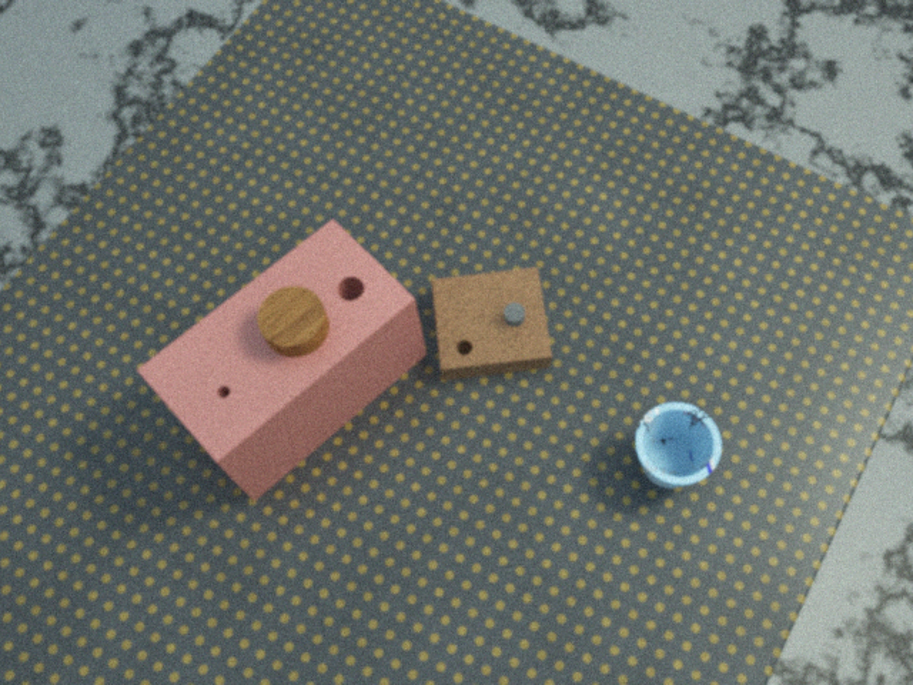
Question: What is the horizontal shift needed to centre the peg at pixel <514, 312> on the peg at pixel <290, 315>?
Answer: 12.1 centimetres

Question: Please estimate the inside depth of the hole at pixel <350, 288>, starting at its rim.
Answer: 1.9 centimetres

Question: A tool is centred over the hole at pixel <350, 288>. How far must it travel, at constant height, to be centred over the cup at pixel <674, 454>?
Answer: 19.4 centimetres

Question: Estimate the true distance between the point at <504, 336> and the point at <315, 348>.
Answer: 12.1 centimetres

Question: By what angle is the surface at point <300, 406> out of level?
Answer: 90°

